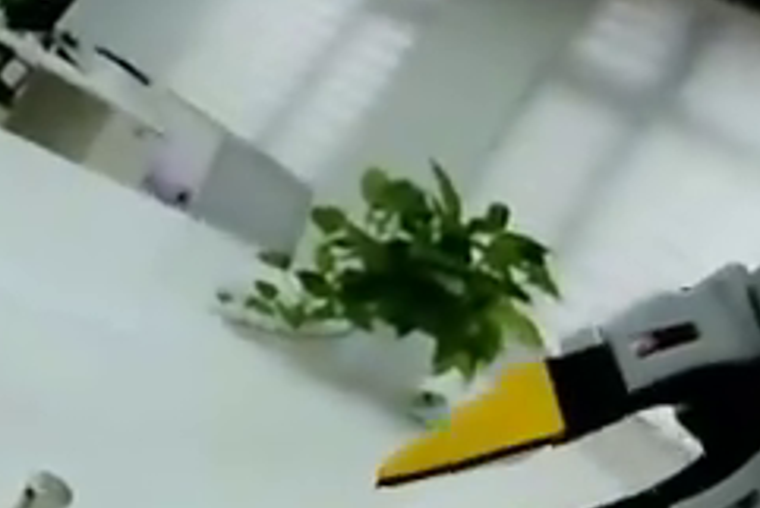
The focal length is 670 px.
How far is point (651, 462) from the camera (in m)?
2.221
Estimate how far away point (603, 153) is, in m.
2.682
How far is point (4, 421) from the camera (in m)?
0.362
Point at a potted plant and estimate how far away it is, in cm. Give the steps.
Position in the image: (430, 269)
Edges: (314, 232), (534, 324)
Apparent span = √((534 − 314)² + (324 − 232)²) = 238 px
Real span ≈ 36.8 cm
Distance from the camera = focal length × real span / apparent span = 670 × 36.8 / 238 = 103.6 cm
